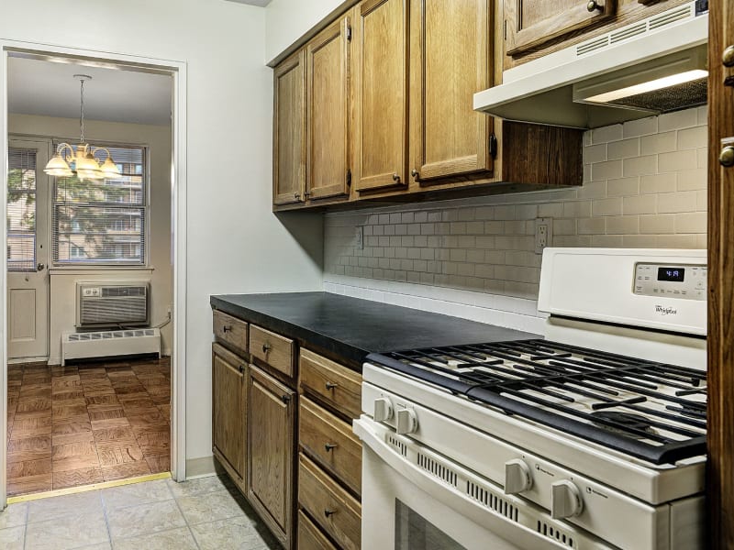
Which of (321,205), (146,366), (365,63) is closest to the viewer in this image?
(365,63)

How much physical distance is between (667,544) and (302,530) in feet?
4.71

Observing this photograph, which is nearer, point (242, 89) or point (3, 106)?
point (3, 106)

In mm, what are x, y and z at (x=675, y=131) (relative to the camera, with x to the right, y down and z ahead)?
(758, -354, 1558)

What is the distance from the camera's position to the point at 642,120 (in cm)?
164

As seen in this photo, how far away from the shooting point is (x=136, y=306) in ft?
19.7

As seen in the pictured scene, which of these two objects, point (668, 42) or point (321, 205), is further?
point (321, 205)

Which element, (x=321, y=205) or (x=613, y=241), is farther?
(x=321, y=205)

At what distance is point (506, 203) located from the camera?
211 centimetres

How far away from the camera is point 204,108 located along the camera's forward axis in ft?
9.86

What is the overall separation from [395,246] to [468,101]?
106cm

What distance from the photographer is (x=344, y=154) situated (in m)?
2.52

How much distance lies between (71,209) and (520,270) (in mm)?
5069

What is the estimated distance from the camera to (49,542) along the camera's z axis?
2312 millimetres

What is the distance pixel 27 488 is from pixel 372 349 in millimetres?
2186

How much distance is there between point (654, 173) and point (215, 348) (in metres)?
2.12

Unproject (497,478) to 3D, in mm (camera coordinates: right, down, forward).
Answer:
(217, 339, 1039)

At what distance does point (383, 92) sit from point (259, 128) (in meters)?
1.13

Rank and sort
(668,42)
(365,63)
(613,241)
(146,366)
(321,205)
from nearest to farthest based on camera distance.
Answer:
(668,42) → (613,241) → (365,63) → (321,205) → (146,366)

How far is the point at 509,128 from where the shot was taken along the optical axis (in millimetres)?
1700

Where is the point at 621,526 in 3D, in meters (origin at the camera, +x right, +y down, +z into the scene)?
(0.33, 0.33, 0.82)

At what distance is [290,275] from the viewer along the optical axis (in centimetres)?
328

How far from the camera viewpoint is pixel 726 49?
0.83 m
